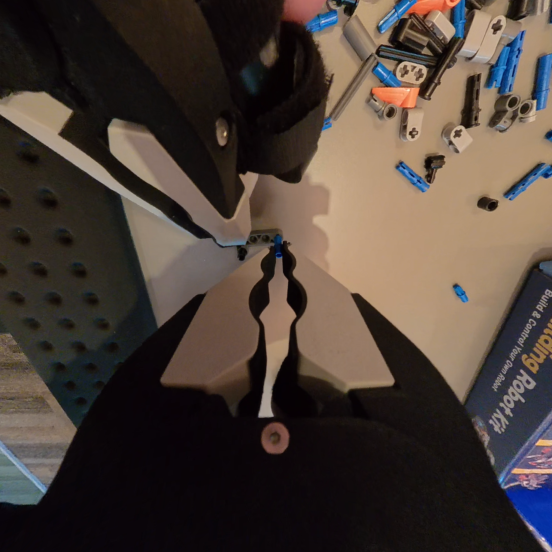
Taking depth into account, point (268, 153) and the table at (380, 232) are 12.0 cm apart.
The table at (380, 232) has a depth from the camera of 16.4 cm.
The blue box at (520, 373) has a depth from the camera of 19.1 cm.
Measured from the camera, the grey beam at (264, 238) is 15.9 cm away.
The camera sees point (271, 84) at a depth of 6.0 cm.
